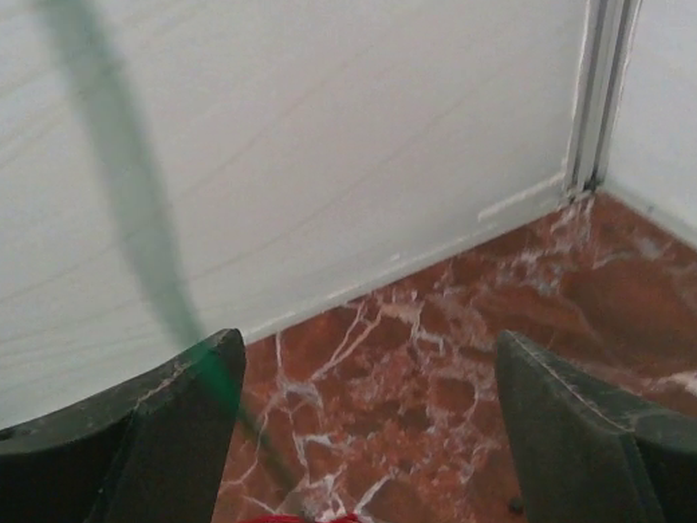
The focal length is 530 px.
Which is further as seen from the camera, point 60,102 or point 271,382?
point 271,382

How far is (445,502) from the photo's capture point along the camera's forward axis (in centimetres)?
33.0

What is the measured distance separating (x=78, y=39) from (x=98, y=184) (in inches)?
3.89

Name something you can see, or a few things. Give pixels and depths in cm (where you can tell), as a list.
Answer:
- corner post (603, 71): 50.2 cm
- blurred green strand (114, 125)

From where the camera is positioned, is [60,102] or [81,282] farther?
[81,282]

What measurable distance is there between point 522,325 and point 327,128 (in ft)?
0.75

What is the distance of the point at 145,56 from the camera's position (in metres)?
0.35

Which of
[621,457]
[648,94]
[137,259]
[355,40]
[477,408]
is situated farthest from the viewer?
[648,94]

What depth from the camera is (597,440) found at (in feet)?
0.26

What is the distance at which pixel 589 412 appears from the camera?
0.08 metres

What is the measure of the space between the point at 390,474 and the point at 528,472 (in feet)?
0.84

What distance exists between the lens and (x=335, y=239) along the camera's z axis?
1.669ft

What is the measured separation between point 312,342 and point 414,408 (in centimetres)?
10.9

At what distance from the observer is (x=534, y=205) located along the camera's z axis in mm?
580

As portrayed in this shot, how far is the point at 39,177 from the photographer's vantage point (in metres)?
0.37

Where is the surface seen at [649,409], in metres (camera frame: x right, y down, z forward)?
(0.050, 0.024, 0.083)

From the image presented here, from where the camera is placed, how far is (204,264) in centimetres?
46.3

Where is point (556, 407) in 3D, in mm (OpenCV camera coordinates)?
(39, 27, 96)
